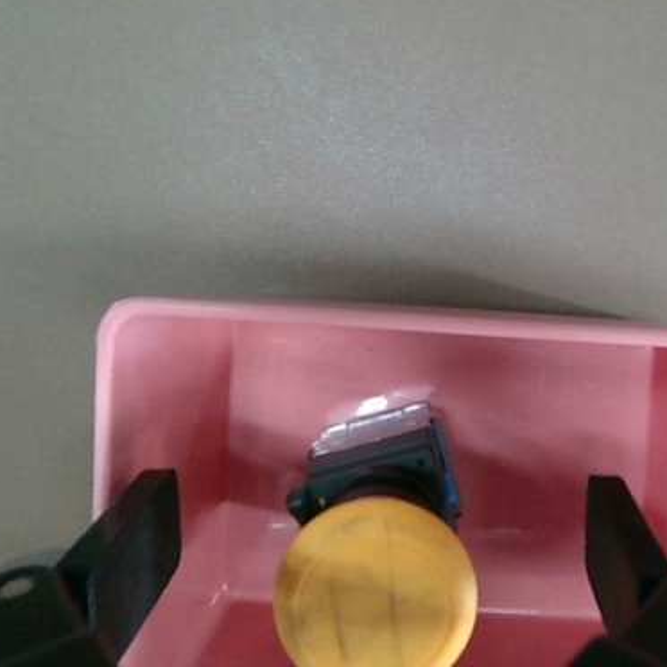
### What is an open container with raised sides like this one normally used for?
Holding or sorting small items.

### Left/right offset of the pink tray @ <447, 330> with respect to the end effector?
That's 0.5 in to the right.

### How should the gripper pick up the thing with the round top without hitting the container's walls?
Lower straight down and close gently around it.

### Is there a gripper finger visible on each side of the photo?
Yes, one on each side.

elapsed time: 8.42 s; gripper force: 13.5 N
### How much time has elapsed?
8.42 s

